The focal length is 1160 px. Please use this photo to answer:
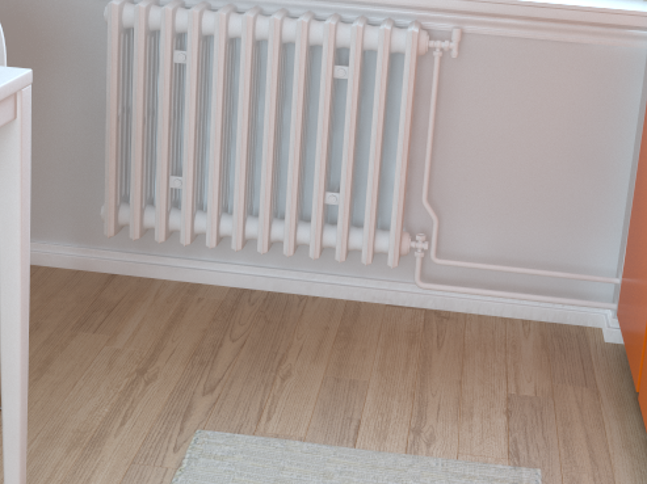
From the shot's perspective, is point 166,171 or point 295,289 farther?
point 295,289

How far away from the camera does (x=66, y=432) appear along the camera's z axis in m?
2.31

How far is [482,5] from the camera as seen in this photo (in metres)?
2.64

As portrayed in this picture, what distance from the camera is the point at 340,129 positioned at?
2845mm

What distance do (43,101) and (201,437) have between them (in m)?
1.07

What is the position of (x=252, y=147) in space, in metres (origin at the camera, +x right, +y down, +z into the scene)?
(-0.17, -0.23, 2.84)

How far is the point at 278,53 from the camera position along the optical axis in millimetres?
2669

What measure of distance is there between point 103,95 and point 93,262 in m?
0.44

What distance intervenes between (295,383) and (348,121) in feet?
2.01

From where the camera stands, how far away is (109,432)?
2313 mm

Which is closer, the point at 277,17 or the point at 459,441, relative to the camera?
the point at 459,441

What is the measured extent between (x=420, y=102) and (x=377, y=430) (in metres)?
0.84

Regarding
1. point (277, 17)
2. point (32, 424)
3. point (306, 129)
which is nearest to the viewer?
point (32, 424)

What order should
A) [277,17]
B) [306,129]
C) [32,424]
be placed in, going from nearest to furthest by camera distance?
[32,424] → [277,17] → [306,129]

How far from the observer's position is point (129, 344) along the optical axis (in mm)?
2670

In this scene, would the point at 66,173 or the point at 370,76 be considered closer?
the point at 370,76

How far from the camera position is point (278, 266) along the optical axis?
299 cm

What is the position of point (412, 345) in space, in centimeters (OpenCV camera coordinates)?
(21, 24, 275)

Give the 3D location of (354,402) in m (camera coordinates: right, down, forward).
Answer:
(0.07, 0.33, 2.48)

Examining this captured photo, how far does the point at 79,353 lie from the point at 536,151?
1.16 meters

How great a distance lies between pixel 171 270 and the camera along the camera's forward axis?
302 centimetres

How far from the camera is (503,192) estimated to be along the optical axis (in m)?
2.84

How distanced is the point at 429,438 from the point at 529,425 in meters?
0.22
